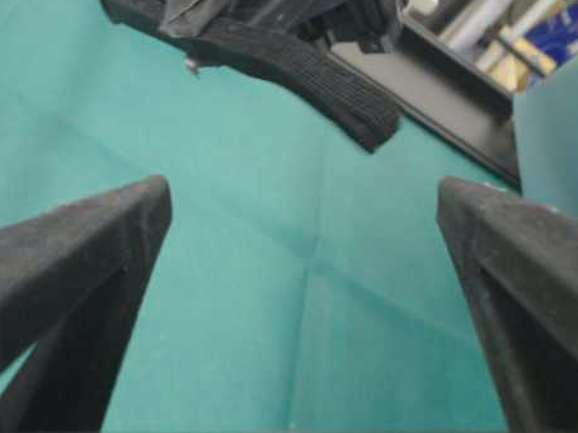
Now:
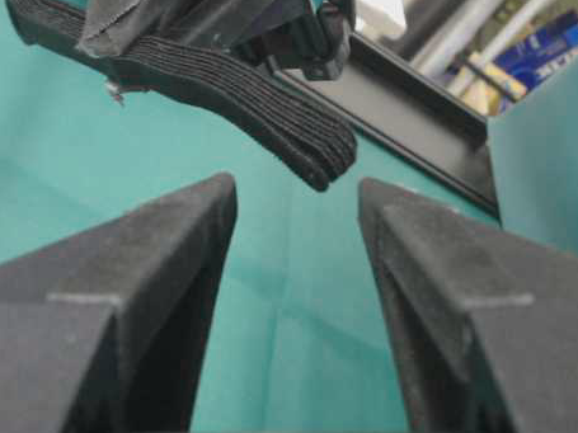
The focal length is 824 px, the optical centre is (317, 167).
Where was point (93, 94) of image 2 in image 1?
[143, 62]
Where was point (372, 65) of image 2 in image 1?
[403, 40]
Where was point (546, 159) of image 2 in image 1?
[570, 136]
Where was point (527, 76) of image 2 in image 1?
[557, 52]
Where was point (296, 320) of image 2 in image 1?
[326, 278]
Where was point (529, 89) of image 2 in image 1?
[558, 64]
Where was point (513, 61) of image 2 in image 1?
[544, 37]
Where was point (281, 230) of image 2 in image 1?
[314, 195]
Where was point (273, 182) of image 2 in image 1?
[308, 149]
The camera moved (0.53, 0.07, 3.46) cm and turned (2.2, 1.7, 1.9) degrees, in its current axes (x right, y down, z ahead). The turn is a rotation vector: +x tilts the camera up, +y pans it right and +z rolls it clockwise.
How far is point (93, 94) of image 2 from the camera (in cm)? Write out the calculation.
Match in image 1: (143, 62)
Lens distortion: small
Corrected for the turn = (143, 62) rotated by (-2.2, -1.7, -1.9) degrees = (115, 100)
Parallax in x = 115 - 93 = 22 px
Pixels from centre = 115 - 317 = -202 px
Depth = (focal length * move right - pixels from centre * move ahead) / parallax = (824 * 0.53 - (-202) * 3.46) / 22 = (436.72 - (-698.92)) / 22 = 1135.64 / 22 = 51.6 cm
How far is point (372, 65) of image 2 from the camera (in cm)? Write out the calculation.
Match in image 1: (403, 40)
Lens distortion: small
Corrected for the turn = (403, 40) rotated by (-2.2, -1.7, -1.9) degrees = (374, 70)
Parallax in y = 70 - 65 = 5 px, too small to triangulate
Estimated depth ≈ 84.3 cm
